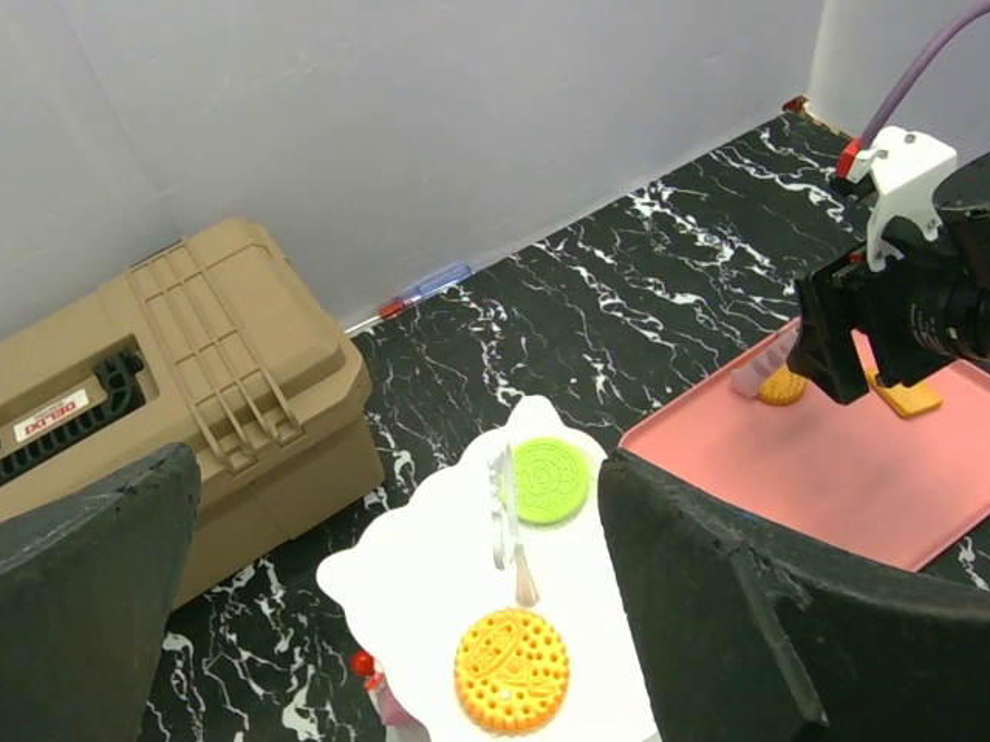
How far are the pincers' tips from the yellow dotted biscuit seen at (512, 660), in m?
0.167 meters

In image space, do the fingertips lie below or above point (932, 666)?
above

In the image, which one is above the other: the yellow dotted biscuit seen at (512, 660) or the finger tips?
the finger tips

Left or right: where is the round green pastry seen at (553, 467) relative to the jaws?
right

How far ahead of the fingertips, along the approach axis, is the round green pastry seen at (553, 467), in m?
0.092 meters

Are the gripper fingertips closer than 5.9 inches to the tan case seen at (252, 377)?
nope

